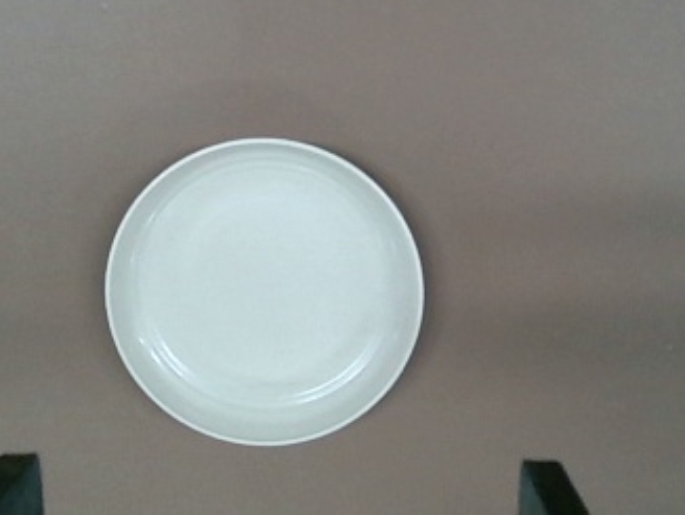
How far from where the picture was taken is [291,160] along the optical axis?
503 mm

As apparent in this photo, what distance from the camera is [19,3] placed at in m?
0.49

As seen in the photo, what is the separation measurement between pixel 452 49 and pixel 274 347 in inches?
8.84

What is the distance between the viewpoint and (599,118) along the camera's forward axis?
510mm

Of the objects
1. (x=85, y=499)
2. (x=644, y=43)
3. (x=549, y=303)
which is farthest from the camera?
(x=85, y=499)

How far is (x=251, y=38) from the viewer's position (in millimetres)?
498

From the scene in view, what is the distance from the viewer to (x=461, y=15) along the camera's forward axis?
494 millimetres

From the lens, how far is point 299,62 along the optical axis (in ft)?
1.65

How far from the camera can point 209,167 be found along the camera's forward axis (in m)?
0.50

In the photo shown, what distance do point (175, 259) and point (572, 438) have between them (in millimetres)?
291

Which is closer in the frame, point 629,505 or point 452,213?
point 452,213

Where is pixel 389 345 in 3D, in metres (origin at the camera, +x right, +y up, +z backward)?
(0.030, -0.056, -0.531)

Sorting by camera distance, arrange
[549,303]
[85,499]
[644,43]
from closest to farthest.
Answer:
1. [644,43]
2. [549,303]
3. [85,499]

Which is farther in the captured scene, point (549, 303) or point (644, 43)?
point (549, 303)

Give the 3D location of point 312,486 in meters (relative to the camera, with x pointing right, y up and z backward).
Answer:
(-0.021, -0.155, -0.571)

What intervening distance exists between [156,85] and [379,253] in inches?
6.95

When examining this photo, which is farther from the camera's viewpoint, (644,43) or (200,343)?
(200,343)

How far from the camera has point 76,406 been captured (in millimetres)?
558

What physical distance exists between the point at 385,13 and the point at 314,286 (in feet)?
0.59

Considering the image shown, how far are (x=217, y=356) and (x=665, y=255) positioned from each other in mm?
300

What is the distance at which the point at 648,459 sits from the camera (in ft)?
1.85

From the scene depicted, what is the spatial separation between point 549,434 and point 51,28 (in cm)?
42.0

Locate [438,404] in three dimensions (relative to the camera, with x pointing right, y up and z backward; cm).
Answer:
(6.4, -9.7, -55.6)
